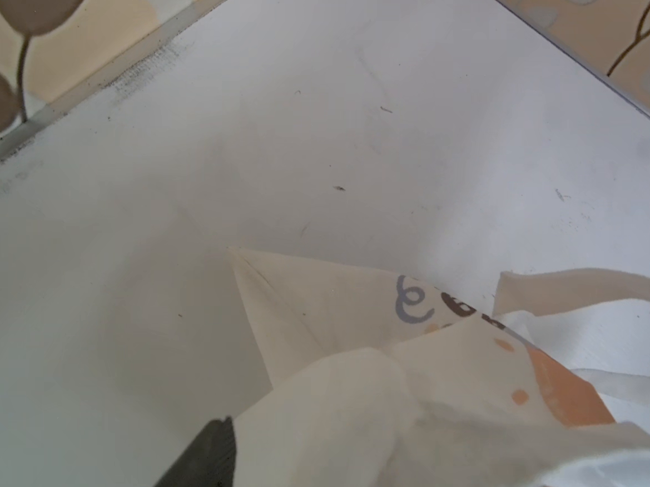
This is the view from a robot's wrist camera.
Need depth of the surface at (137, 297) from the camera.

Approximately 29 cm.

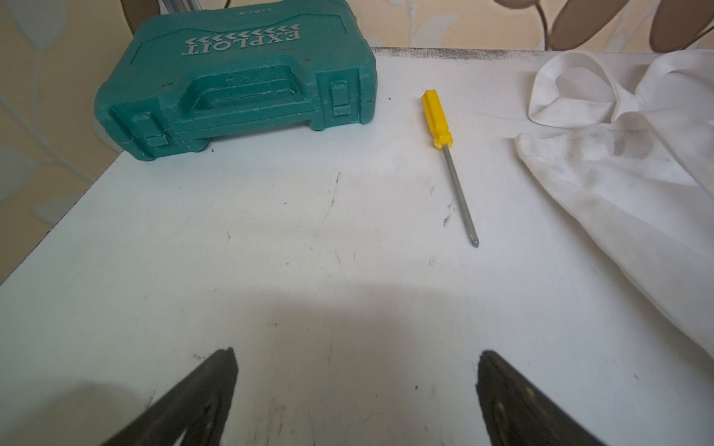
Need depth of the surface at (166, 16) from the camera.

Approximately 29 cm.

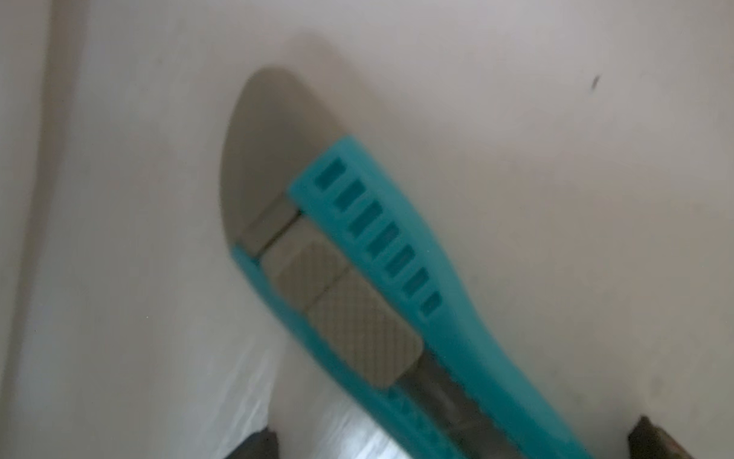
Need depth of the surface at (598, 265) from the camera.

Approximately 8 cm.

